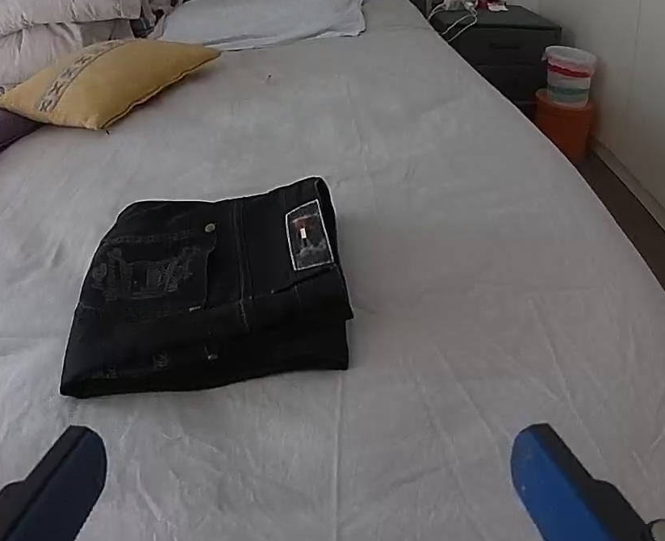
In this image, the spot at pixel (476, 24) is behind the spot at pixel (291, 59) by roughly 44.0 cm.
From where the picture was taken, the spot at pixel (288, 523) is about 26.9 cm away.
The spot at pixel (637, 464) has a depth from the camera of 27.8 cm.
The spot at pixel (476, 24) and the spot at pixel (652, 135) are 72.5 cm apart.
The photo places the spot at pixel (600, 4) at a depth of 137.9 cm.
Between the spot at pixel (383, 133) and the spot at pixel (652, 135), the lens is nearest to the spot at pixel (383, 133).
